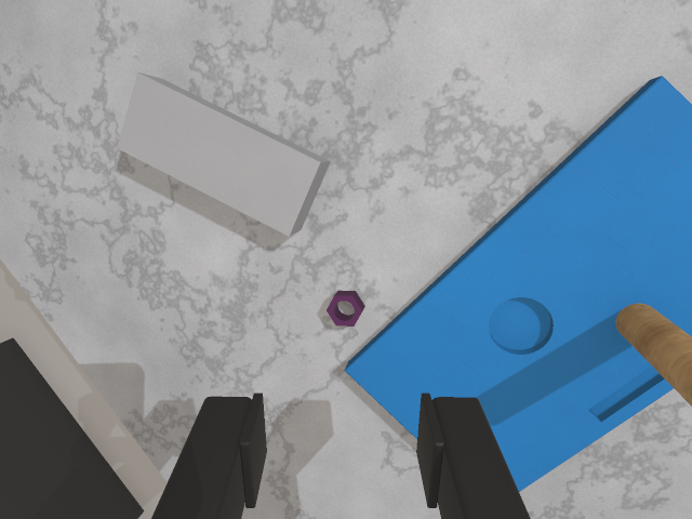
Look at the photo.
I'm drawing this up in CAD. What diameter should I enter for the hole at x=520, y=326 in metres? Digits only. 0.02
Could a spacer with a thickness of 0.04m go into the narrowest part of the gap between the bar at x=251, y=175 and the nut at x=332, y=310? No
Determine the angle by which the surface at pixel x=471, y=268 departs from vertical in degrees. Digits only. 90
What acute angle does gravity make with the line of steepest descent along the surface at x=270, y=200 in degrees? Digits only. 90
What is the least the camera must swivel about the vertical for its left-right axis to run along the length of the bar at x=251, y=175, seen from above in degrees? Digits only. 25
